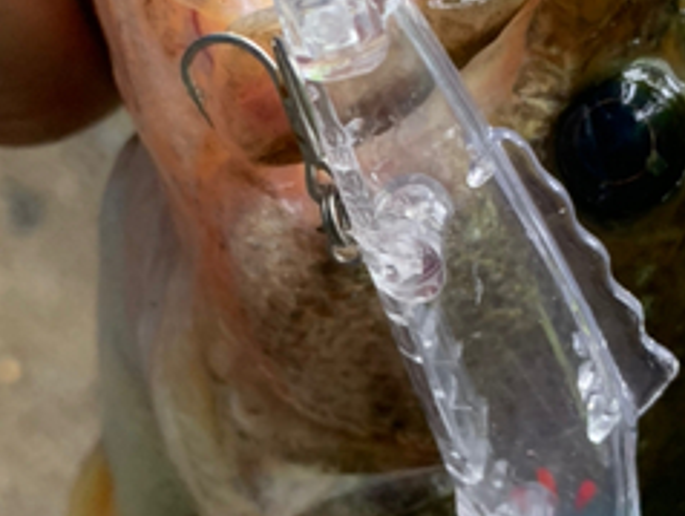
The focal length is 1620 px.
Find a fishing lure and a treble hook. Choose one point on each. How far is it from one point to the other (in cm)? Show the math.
Fishing lure: pixel (470, 283), depth ≈ 14.6 cm
Treble hook: pixel (297, 125), depth ≈ 13.9 cm
Gap across the image ≈ 2.1 cm
Depth gap = 14.6 - 13.9 = 0.7 cm
Total distance = √(gap across the image² + depth gap²) = √(2.1² + 0.7²) = 2.2 cm
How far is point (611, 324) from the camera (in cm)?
15.3
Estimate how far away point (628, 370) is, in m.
0.15
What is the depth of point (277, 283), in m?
0.16
